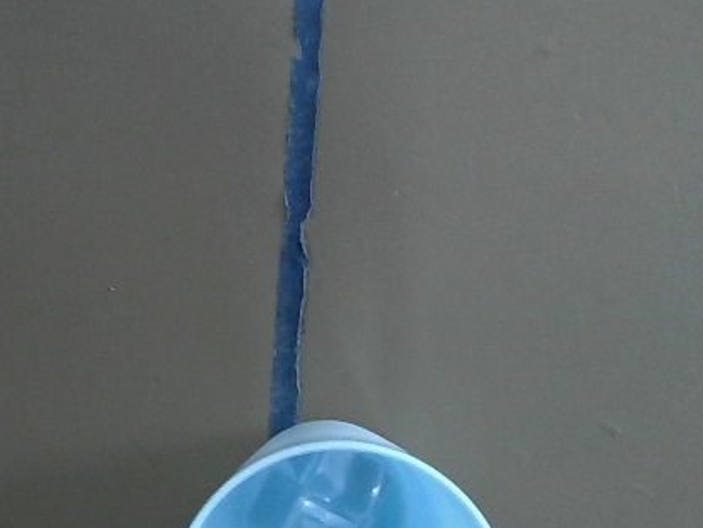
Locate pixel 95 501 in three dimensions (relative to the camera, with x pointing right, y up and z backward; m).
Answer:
(-0.084, -0.079, -0.251)

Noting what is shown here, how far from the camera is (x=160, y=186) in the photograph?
25.4 centimetres

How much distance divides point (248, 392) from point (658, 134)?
0.159 meters

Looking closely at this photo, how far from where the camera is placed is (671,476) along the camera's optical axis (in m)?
0.264

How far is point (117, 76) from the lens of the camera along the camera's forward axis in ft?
0.832

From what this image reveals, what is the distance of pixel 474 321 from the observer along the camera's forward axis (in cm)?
26.0

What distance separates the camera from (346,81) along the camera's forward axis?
0.848 feet

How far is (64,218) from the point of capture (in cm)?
25.2

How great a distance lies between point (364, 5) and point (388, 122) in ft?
0.129

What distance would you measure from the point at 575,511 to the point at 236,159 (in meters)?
0.160

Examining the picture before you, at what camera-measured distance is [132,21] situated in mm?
254

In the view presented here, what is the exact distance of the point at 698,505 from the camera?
264mm

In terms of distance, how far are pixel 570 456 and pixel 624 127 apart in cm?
10.9

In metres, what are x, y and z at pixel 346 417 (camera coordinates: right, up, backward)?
(-0.002, -0.051, -0.257)

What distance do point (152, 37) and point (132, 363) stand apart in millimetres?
108

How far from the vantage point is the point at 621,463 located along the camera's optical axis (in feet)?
0.862

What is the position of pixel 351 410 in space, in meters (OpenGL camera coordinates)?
(0.000, -0.048, -0.257)

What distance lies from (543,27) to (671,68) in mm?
44
